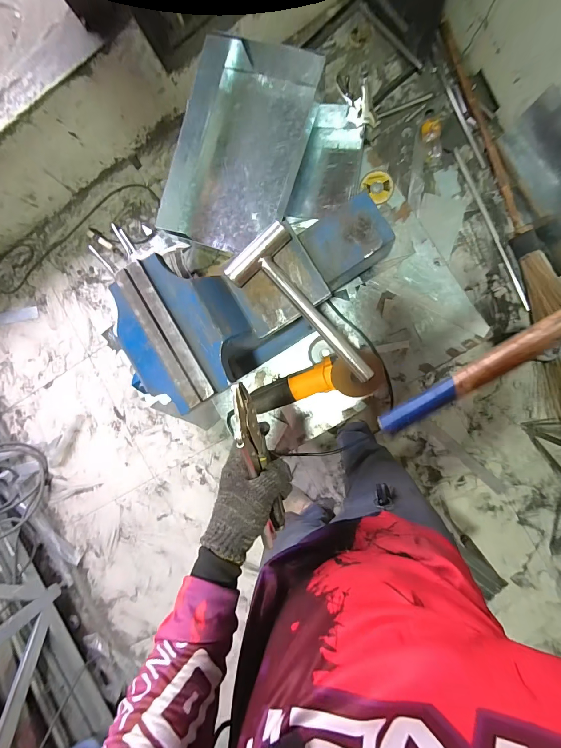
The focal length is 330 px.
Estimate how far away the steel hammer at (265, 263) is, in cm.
54.9
